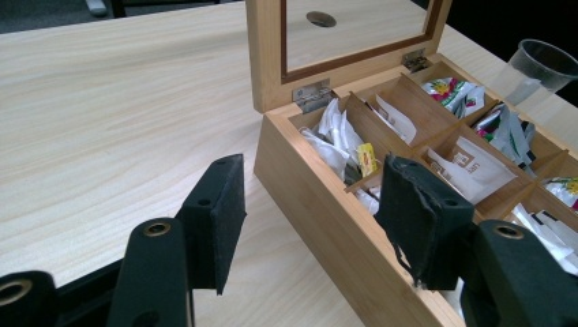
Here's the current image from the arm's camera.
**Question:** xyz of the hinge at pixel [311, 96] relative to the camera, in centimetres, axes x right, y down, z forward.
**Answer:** (1.8, -5.3, 23.3)

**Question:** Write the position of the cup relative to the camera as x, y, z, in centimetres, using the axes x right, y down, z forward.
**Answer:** (26.5, -10.0, 31.0)

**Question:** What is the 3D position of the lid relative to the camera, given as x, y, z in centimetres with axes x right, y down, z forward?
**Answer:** (4.9, -18.1, 43.2)

